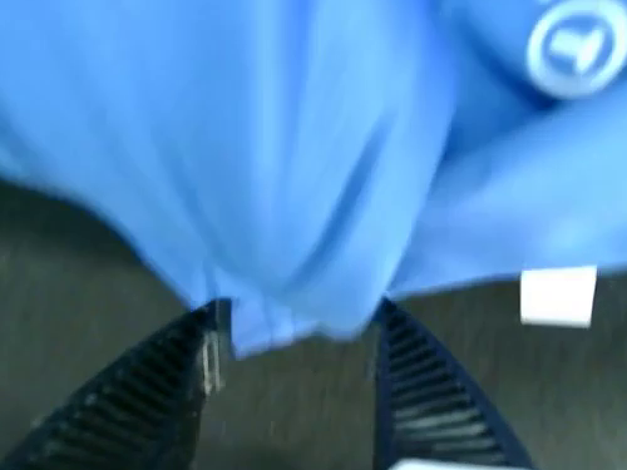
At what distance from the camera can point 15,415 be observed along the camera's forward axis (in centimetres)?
16.3

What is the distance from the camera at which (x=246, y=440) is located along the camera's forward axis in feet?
0.600

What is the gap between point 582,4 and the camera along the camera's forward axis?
12.4 cm

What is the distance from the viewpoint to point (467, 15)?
0.122 meters

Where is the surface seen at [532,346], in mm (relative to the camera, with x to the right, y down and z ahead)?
(69, 35, 181)

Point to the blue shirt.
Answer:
(267, 128)

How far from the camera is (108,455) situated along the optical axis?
0.083 meters

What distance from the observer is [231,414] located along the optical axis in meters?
0.176

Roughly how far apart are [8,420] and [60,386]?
0.021m

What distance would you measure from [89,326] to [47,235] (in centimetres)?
3.0

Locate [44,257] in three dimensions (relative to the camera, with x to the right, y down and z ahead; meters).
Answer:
(-0.067, 0.006, 0.139)

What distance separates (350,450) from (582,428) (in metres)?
0.085

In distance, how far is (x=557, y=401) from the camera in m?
0.197

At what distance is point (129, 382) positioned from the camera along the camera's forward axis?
0.098 m
